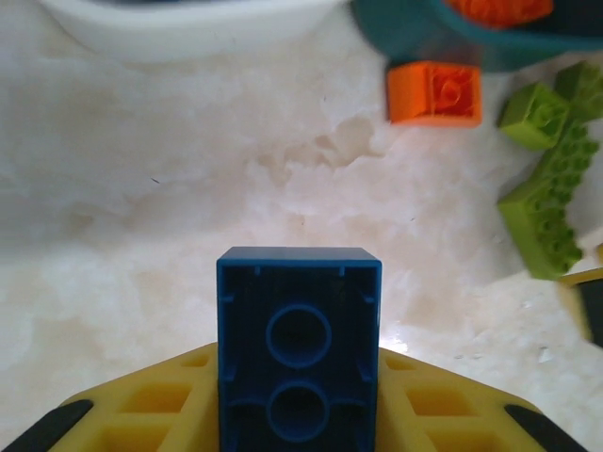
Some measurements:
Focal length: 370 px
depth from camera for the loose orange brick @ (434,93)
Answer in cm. about 21.9 cm
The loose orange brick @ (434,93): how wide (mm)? about 36 mm
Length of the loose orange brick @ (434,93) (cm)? about 5.9 cm
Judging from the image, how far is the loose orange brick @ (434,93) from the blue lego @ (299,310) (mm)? about 189 mm
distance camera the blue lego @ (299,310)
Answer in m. about 0.079 m
